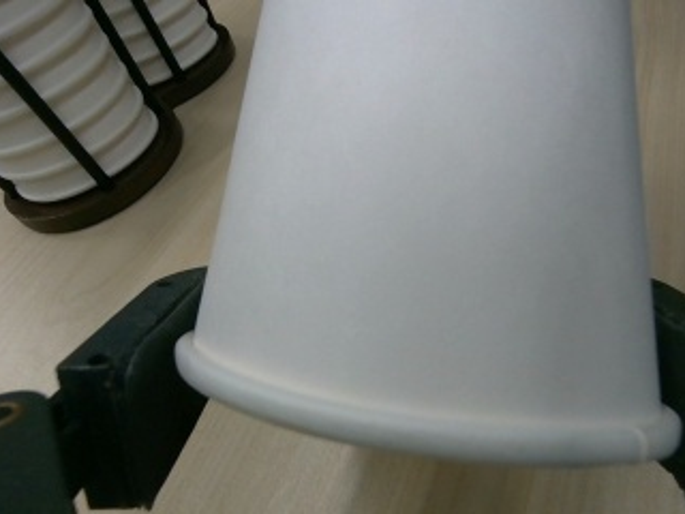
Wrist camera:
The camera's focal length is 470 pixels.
**Question:** Which is farther away in this picture, the cup at pixel [424, 215] or the point at [172, 292]?
**Answer:** the point at [172, 292]

**Question:** Q: distance between the cup at pixel [424, 215] and the point at [302, 410]? Measure in mm.
**Answer:** 26 millimetres

**Question:** How far apart are the point at [465, 170] and the point at [172, 292] in real space, point to point? Measure in mm.
**Answer:** 53 millimetres

**Question:** how far away is the point at [206, 153] from the point at [202, 247]
Measure in mm.
**Answer:** 74 millimetres

**Question:** whether the point at [302, 410] is farther from the viewer than the point at [202, 247]
**Answer:** no

